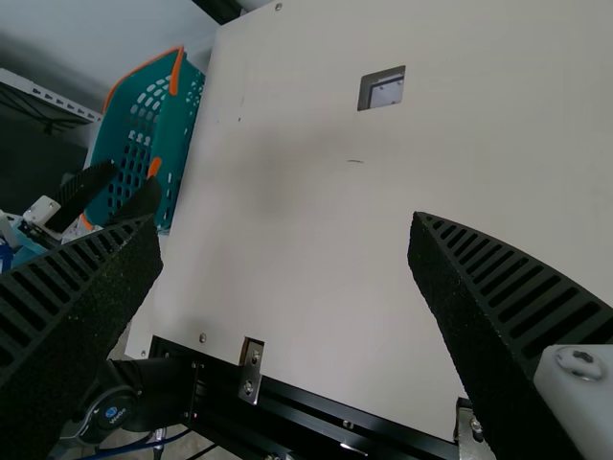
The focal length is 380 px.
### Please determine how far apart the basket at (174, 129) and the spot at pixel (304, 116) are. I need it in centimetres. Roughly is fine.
about 28 centimetres

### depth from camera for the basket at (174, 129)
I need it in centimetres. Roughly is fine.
about 70 centimetres

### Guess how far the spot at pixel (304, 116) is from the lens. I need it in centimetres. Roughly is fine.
about 55 centimetres

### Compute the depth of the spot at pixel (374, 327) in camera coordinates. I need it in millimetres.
about 412 millimetres

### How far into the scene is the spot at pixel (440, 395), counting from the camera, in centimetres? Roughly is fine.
about 36 centimetres

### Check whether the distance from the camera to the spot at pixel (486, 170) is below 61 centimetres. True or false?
true

